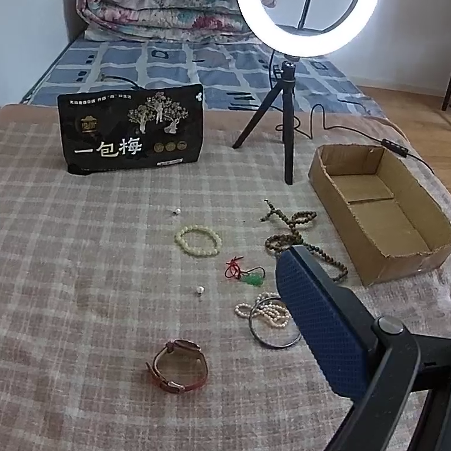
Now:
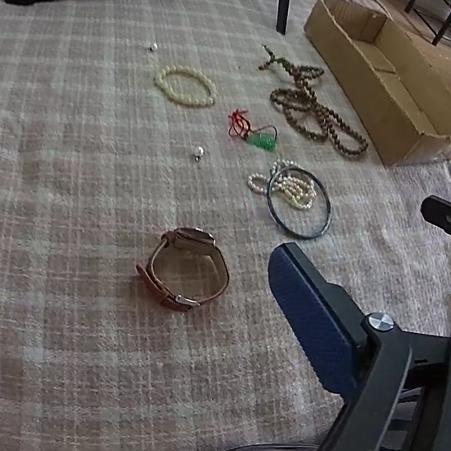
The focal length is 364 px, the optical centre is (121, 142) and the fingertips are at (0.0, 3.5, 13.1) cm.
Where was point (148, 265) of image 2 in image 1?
[153, 362]
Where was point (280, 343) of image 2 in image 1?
[247, 420]
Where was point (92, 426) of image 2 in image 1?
out of view
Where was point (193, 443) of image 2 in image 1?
out of view
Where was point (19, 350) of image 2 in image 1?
[62, 408]
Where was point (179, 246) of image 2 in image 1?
[178, 352]
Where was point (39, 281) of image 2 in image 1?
[81, 369]
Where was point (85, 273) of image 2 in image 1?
[112, 366]
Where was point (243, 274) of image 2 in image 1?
[223, 372]
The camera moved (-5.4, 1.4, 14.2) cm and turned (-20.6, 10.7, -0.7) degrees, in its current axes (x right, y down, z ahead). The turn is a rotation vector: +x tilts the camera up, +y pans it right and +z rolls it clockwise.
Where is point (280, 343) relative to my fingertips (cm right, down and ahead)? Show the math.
Match in image 1: (247, 420)
Lens distortion: large, but it mostly cancels out here
Without the rotation = (247, 420) rotated by (20.6, -10.7, 0.7) degrees = (158, 246)
Disparity in x = 158 - 280 = -122 px
Pixels from centre = 158 - 121 = 37 px
Depth = (focal length × move right - pixels from centre × move ahead) / disparity = (364 × (-5.4) - 37 × 14.2) / (-122) = (-1965.6 - 525.4) / (-122) = -2491 / (-122) = 20.4 cm
Right of the camera ≈ 10.9 cm
Down from the camera ≈ 13.8 cm
From the fingertips = (right, down, depth) - fingertips = (10.9, 13.8, 20.4) - (0.0, 3.5, 13.1) = (10.9, 10.3, 7.3) cm
Between the fingers? no
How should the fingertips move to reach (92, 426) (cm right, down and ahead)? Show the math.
Match in image 1: out of view, so can't triangulate
Depth ≈ 17.4 cm
Right of the camera ≈ -1.9 cm
Down from the camera ≈ 17.7 cm
From the fingertips = (right, down, depth) - fingertips = (-1.9, 17.7, 17.4) - (0.0, 3.5, 13.1) = (-1.9, 14.2, 4.3) cm
Between the fingers? no
